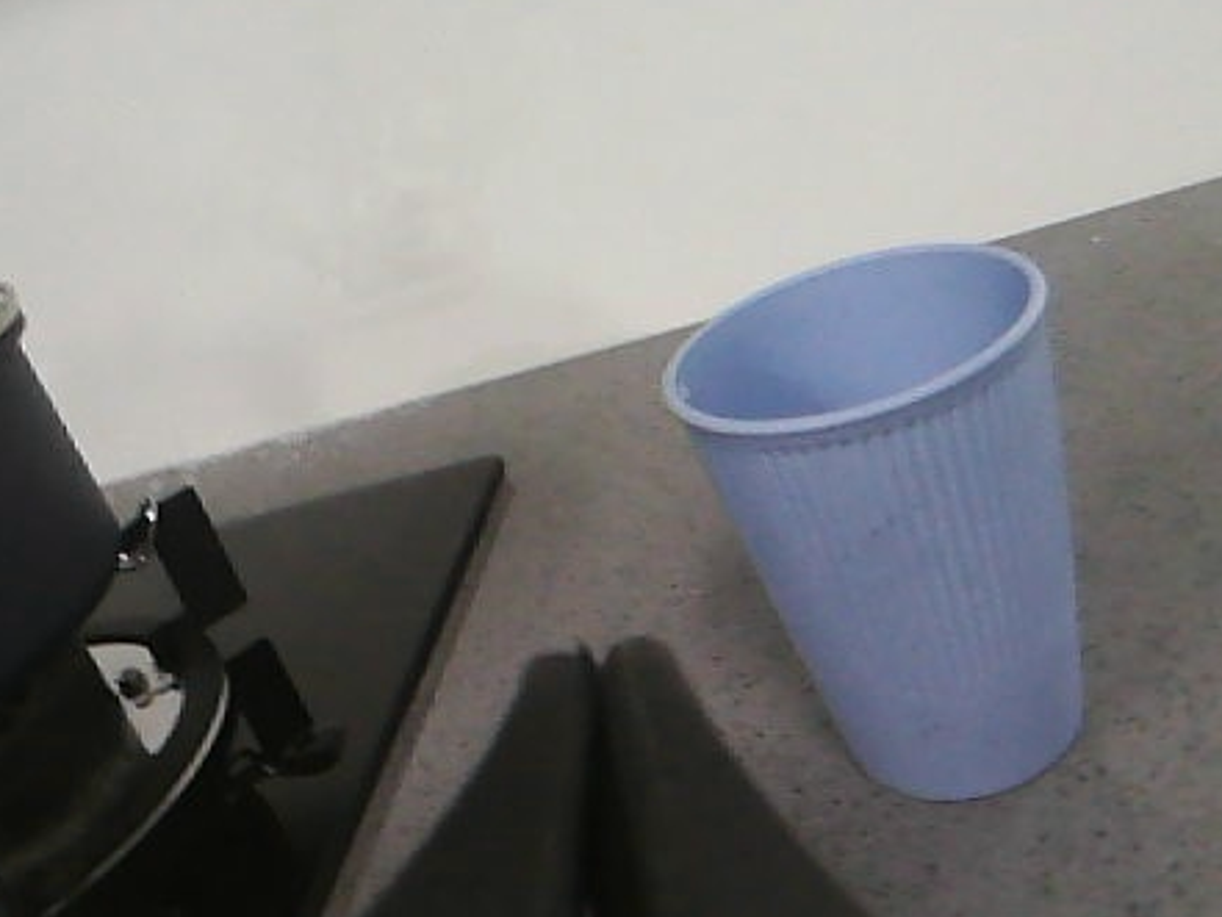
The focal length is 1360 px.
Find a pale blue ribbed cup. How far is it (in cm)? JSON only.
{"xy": [874, 530], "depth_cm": 26.6}
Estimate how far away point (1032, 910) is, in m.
0.273
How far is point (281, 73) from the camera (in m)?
0.582
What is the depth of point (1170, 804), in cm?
28.5
